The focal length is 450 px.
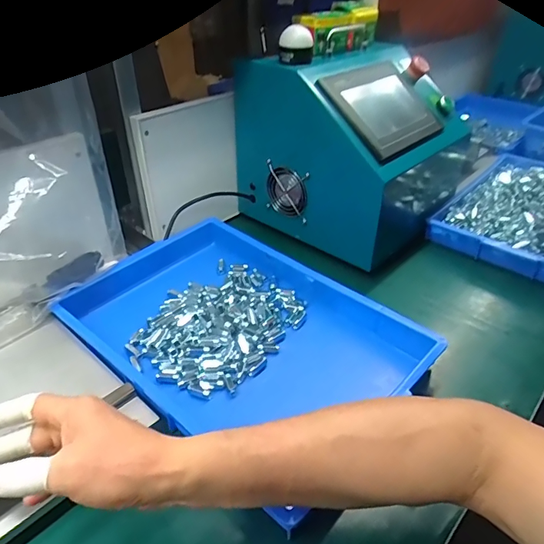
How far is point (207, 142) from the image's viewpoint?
740mm

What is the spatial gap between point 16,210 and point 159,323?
0.214 metres

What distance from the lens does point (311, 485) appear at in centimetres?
32.2

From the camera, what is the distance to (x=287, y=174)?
714 mm

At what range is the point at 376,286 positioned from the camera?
2.262 ft

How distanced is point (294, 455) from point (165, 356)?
276 mm

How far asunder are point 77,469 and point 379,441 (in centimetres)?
20.3

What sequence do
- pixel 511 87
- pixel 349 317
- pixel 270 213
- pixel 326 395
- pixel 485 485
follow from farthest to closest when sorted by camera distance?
pixel 511 87 → pixel 270 213 → pixel 349 317 → pixel 326 395 → pixel 485 485

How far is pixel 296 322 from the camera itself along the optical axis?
60.1 cm

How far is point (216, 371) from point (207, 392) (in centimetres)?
2.8

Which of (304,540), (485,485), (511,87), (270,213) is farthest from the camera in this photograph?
(511,87)

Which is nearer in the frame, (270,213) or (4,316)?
(4,316)

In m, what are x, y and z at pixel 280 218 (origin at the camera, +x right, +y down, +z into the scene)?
(0.014, -0.092, 0.769)

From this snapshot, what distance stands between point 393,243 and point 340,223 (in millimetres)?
106

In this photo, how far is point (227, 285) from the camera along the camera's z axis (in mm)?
648

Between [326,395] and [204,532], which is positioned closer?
[204,532]

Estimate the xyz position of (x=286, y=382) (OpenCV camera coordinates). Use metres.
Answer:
(0.017, 0.134, 0.540)

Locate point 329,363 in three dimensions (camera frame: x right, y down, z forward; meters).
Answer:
(0.073, 0.116, 0.566)

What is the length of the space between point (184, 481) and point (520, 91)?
1.483 m

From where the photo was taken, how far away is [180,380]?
0.522m

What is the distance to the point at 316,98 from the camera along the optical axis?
24.19 inches

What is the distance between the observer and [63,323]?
0.570 meters

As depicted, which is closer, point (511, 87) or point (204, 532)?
point (204, 532)
